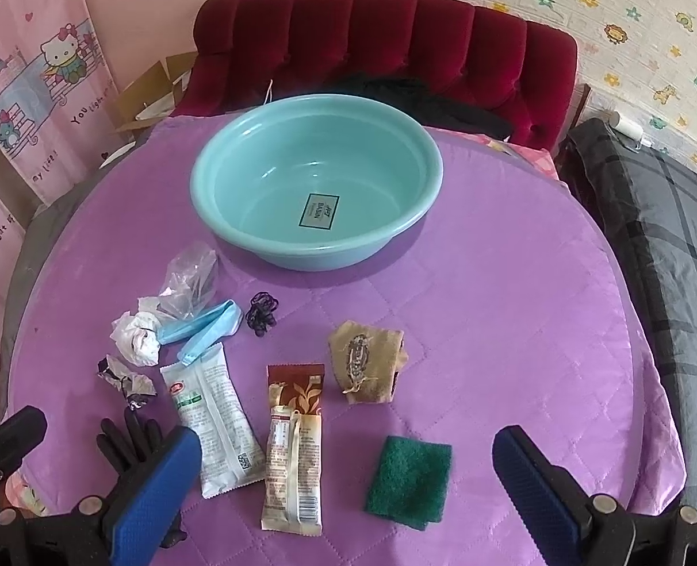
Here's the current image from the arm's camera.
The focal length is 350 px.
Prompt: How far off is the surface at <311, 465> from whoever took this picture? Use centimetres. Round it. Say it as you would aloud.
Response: twenty-eight centimetres

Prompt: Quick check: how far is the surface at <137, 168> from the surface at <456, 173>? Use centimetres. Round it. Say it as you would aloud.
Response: fifty-one centimetres

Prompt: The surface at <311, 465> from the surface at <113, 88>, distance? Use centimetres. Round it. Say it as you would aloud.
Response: one hundred seventy-five centimetres

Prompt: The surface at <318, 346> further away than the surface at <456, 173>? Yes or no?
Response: no

